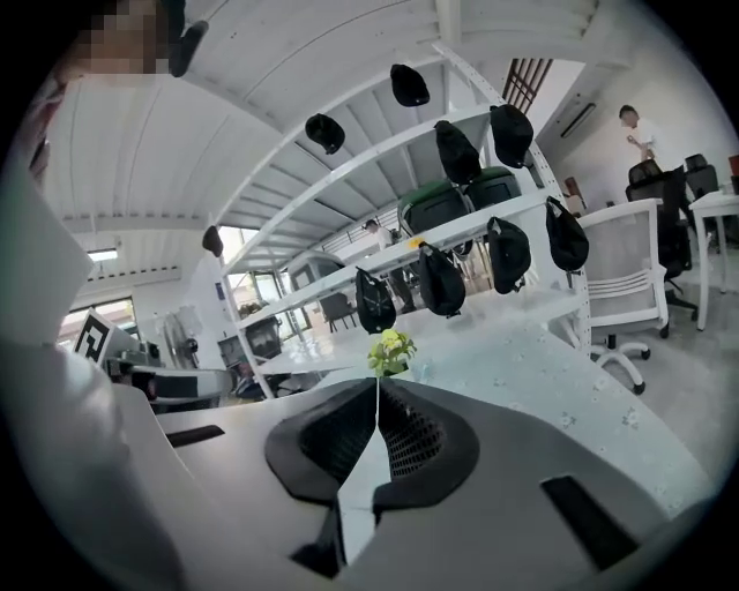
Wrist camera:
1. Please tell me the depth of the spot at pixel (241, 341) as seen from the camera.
around 109.5 centimetres
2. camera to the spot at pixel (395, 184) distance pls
around 96.3 centimetres
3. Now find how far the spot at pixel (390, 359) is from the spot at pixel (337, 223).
around 114.5 centimetres
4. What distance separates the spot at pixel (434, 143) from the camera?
around 65.4 centimetres
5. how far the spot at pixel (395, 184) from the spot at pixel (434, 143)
around 35.0 centimetres
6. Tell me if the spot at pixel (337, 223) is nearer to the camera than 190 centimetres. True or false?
true
